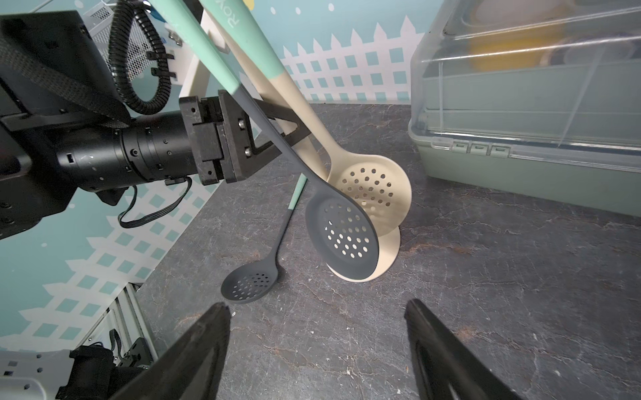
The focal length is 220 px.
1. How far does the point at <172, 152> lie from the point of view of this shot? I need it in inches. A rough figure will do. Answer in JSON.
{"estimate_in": 8}
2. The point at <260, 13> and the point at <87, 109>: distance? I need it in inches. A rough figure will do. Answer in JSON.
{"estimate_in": 24}
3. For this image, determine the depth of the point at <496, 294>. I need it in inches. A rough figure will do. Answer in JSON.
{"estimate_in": 11}
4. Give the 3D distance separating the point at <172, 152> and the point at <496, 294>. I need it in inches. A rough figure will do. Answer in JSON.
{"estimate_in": 15}
